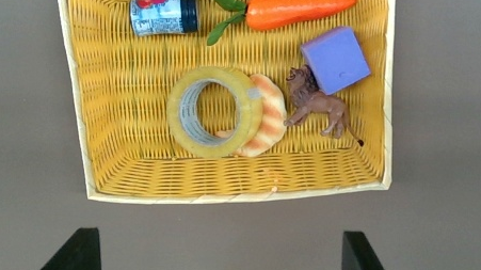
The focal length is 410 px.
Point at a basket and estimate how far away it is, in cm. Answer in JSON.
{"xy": [125, 73], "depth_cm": 55.1}
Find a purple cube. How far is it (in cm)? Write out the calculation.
Location: (333, 56)
Edges: (323, 34), (348, 84)
Size in the image = √((348 − 323)² + (84 − 34)²) = 56 px
Real size ≈ 6.8 cm
Distance from the camera = focal length × real size / size in the image = 410 × 6.8 / 56 = 49.8 cm
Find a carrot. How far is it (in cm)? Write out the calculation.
Location: (274, 11)
Edges: (234, 11), (355, 0)
Size in the image = √((355 − 234)² + (11 − 0)²) = 121 px
Real size ≈ 15.3 cm
Distance from the camera = focal length × real size / size in the image = 410 × 15.3 / 121 = 51.8 cm
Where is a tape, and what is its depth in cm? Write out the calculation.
Location: (187, 128)
Edges: (166, 112), (261, 112)
Size in the image = 261 − 166 = 95 px
Real size ≈ 11.8 cm
Distance from the camera = focal length × real size / size in the image = 410 × 11.8 / 95 = 50.9 cm
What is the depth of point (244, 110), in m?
0.486
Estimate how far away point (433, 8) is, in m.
0.539
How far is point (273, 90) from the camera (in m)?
0.533
